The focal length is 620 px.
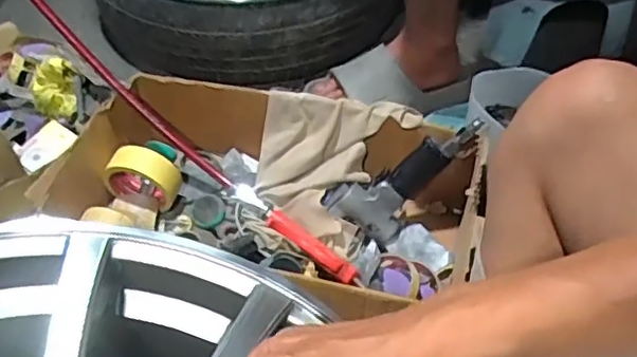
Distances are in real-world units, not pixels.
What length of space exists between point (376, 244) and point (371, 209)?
44mm

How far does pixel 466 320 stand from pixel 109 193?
64.8cm

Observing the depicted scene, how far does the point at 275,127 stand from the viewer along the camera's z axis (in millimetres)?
832

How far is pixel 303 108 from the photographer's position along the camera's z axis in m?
0.811

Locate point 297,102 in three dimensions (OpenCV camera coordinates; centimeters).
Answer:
(-2.7, -9.8, 80.8)

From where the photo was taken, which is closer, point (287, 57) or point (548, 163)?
point (548, 163)

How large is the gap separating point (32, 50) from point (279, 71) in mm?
404

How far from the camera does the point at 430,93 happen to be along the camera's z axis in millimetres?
978

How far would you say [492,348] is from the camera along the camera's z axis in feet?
0.911

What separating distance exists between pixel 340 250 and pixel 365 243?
38mm

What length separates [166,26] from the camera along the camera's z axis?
962 mm

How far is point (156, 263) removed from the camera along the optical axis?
1.314ft

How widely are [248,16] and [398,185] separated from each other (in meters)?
0.360

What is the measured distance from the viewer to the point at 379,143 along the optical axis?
0.801 metres

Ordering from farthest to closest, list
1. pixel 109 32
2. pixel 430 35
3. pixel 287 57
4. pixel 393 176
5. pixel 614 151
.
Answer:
pixel 109 32 > pixel 287 57 > pixel 430 35 > pixel 393 176 > pixel 614 151

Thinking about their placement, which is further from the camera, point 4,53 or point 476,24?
point 476,24

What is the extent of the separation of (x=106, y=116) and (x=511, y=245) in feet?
1.850

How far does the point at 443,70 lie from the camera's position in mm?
958

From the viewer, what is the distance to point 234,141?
905 mm

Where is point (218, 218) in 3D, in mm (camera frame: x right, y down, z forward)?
(-131, 52, 813)

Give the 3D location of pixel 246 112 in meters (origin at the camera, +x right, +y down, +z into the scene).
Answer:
(-0.100, -0.091, 0.860)

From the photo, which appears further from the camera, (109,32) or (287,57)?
(109,32)

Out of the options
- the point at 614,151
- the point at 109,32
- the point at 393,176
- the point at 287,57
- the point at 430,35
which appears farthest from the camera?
the point at 109,32
